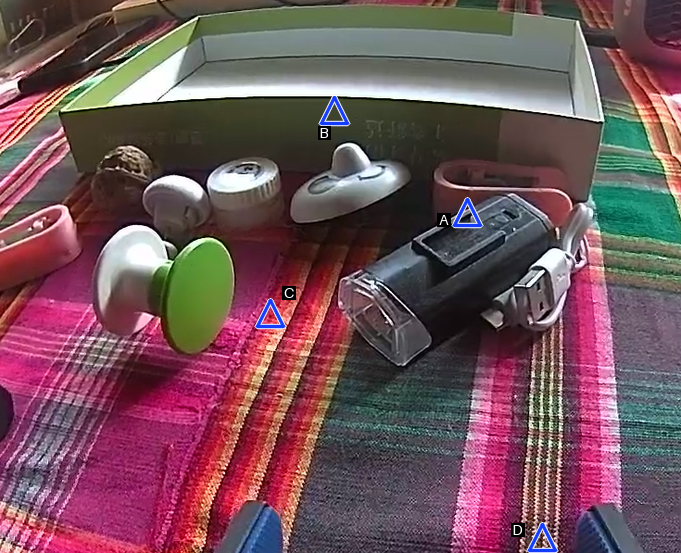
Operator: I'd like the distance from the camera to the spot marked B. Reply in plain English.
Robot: 21.1cm, roughly.
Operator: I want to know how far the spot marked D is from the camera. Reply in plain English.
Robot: 11.0cm from the camera.
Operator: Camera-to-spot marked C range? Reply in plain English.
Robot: Its depth is about 17.5cm.
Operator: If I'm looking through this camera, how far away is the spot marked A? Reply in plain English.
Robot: Looks like 16.7cm.
